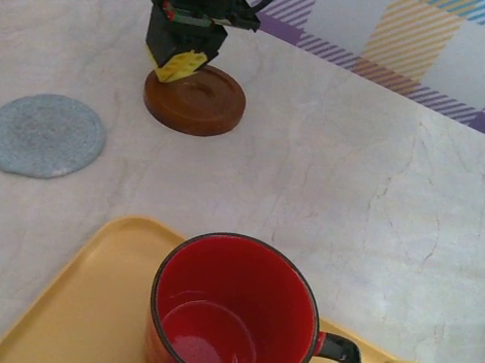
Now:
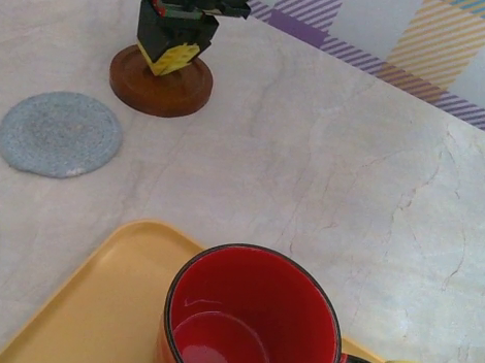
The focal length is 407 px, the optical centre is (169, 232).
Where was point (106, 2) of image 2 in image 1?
[86, 5]
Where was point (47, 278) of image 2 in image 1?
[38, 276]
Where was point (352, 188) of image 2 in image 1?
[330, 178]
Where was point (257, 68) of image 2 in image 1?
[235, 66]
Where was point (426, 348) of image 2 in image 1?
[404, 327]
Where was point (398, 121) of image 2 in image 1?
[373, 113]
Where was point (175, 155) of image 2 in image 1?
[158, 152]
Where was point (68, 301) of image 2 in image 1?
[59, 297]
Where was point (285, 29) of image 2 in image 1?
[262, 27]
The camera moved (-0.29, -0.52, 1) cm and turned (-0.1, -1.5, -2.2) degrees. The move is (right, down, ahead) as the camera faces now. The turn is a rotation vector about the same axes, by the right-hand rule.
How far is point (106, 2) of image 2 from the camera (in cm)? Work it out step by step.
Match in image 1: (86, 5)
Lens distortion: small
Corrected for the turn = (86, 5) rotated by (0.1, 1.5, 2.2) degrees = (106, 2)
Disparity in x = 106 - 106 = 0 px, too small to triangulate
Depth ≈ 50.6 cm
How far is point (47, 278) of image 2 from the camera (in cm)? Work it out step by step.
Match in image 1: (38, 276)
Lens distortion: small
Corrected for the turn = (38, 276) rotated by (0.1, 1.5, 2.2) degrees = (48, 270)
Disparity in y = 270 - 278 = -8 px, too small to triangulate
Depth ≈ 28.9 cm
